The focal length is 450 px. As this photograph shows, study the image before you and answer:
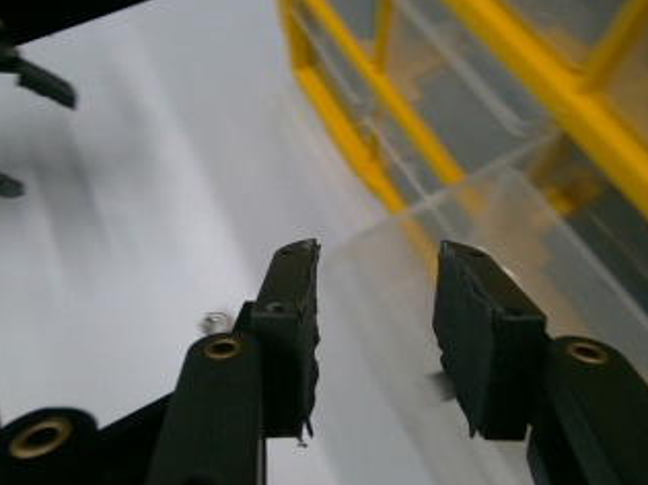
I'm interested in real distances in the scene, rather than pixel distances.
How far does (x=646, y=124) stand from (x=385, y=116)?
17.4 centimetres

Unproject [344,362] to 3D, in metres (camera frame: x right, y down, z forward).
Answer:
(0.015, 0.087, 0.324)

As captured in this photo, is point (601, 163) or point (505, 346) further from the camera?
point (601, 163)

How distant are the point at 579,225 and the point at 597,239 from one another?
0.041 feet

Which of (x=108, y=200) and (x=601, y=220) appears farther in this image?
(x=108, y=200)

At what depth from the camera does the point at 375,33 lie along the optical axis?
0.838ft

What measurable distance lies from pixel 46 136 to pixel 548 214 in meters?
0.451

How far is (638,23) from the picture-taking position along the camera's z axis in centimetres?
12.0

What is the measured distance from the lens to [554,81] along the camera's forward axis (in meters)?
0.151

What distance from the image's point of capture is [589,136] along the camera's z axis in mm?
147

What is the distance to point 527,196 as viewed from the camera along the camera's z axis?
159mm

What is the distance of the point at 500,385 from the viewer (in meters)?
0.072

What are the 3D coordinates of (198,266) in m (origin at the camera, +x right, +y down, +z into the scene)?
(-0.101, 0.019, 0.363)

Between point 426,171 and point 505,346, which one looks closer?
point 505,346

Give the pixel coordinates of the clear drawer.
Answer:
(533,264)

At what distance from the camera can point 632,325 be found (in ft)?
0.456

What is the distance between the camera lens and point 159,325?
0.344 m

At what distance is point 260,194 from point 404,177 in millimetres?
131
